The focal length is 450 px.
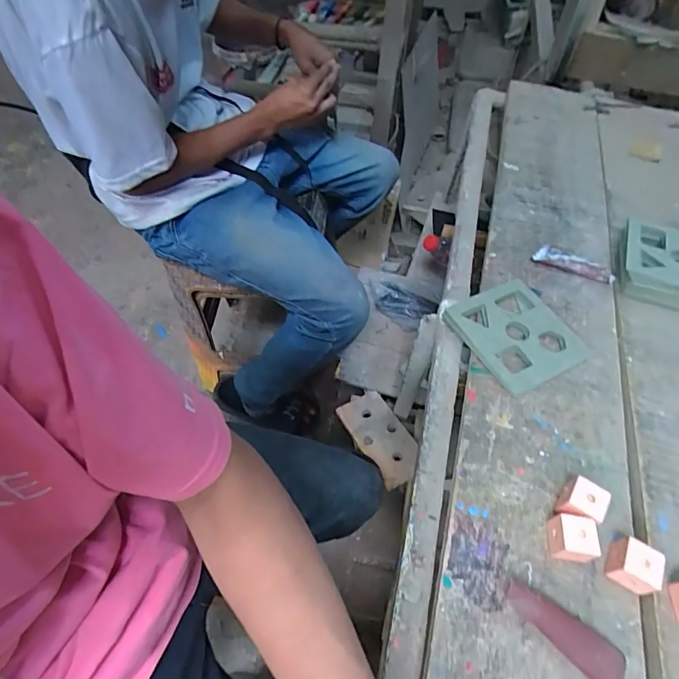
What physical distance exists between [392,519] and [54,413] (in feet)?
3.024

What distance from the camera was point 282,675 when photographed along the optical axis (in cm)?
28.8

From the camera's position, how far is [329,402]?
1.179 m

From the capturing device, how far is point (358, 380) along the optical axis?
0.908 metres

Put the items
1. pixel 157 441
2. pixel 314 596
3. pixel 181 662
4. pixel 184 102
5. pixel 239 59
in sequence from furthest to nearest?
pixel 239 59
pixel 184 102
pixel 181 662
pixel 314 596
pixel 157 441

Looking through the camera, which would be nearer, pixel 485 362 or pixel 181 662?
pixel 181 662

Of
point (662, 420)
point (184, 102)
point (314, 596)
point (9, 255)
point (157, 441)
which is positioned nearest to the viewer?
point (9, 255)

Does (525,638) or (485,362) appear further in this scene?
(485,362)

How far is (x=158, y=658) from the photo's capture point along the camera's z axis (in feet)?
1.325

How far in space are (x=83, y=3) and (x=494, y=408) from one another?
0.622 m

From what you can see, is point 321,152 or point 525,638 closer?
point 525,638

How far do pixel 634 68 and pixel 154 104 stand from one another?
1.084 metres

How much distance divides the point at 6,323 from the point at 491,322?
500mm

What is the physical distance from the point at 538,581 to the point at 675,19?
135.8cm

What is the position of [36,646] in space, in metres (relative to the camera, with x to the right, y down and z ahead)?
(-0.225, 0.228, 0.333)

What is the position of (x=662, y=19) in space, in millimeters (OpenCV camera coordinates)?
(791, -782, 1095)

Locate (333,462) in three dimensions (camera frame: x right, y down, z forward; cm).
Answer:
(-0.8, 17.0, 62.0)

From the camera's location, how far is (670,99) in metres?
1.130

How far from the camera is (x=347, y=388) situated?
46.80 inches

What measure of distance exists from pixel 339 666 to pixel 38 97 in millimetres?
739

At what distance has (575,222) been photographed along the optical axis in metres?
0.707

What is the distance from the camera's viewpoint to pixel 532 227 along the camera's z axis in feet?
2.257

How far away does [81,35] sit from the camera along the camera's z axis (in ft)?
1.592
